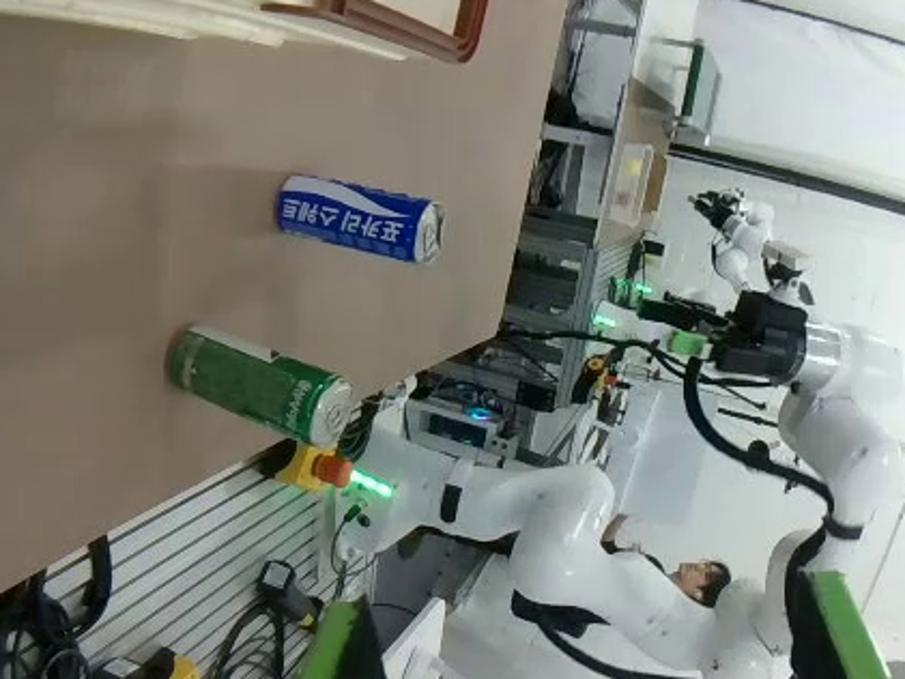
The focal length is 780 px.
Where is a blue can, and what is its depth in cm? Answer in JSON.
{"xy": [360, 222], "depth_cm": 58.1}
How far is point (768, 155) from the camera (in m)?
4.251
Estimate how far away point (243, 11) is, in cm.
26.9
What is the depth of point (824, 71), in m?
4.016
